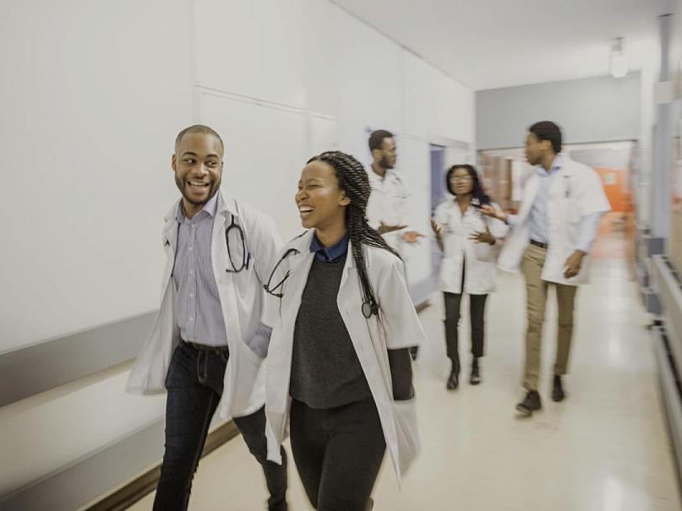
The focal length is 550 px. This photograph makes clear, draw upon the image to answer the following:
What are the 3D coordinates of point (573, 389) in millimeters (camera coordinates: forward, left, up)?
(4230, -1760, -1018)

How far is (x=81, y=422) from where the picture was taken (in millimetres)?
2687

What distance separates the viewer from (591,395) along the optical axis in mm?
4099

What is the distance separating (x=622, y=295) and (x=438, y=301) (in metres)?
2.57

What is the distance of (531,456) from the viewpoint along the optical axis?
319cm

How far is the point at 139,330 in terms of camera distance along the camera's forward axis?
2.93 meters

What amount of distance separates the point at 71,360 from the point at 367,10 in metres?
4.34

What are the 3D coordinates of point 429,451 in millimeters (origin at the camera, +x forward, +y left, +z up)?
(3288, -524, -1161)

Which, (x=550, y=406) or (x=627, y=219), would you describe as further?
(x=627, y=219)

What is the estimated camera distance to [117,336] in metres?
2.77

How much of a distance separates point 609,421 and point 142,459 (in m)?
2.91

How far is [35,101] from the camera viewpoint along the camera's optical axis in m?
2.38

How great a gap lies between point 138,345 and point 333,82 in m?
3.06

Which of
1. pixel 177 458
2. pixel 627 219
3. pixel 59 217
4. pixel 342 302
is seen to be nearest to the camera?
pixel 342 302

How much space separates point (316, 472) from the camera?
184 cm

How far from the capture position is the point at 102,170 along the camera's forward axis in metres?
2.72

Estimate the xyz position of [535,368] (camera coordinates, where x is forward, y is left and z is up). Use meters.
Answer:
(3.78, -1.32, -0.77)

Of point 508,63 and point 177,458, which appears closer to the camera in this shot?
point 177,458

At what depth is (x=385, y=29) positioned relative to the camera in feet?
20.0

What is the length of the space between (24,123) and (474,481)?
9.05 ft

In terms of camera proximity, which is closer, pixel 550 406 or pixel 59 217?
pixel 59 217

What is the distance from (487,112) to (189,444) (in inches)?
380

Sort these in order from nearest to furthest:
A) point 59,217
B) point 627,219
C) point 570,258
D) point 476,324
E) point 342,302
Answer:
point 342,302
point 59,217
point 570,258
point 476,324
point 627,219
